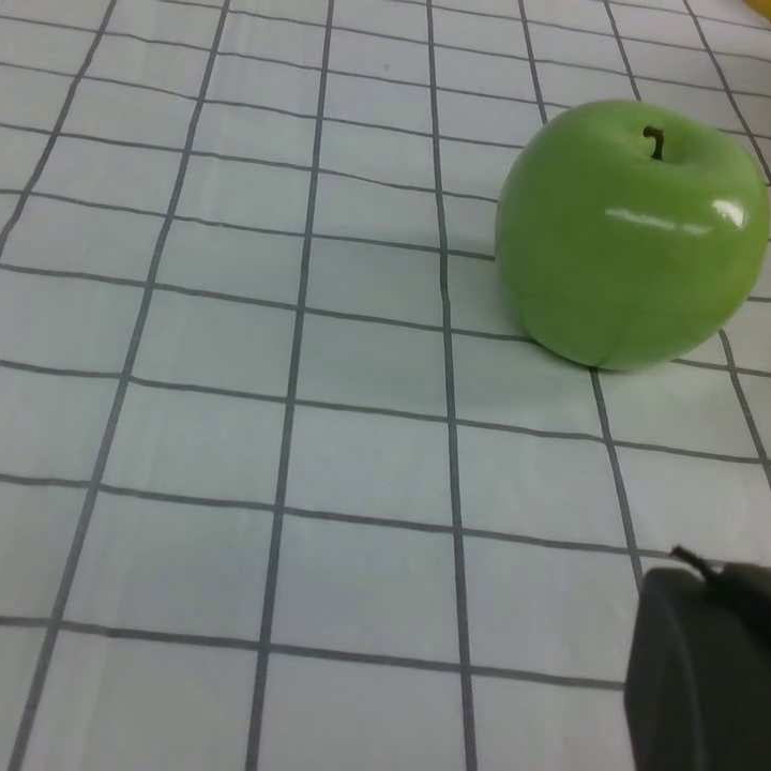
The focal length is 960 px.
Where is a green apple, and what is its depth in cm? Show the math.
Pixel: (634, 201)
Endpoints: (502, 188), (751, 287)
Span in the image = sqrt((751 - 502)^2 + (287 - 188)^2) = 268 px
True span ≈ 8.0 cm
Distance from the camera = focal length * true span / span in the image = 960 * 8.0 / 268 = 28.7 cm
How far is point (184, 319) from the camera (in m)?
0.304
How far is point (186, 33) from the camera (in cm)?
43.1
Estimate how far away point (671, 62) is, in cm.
48.6
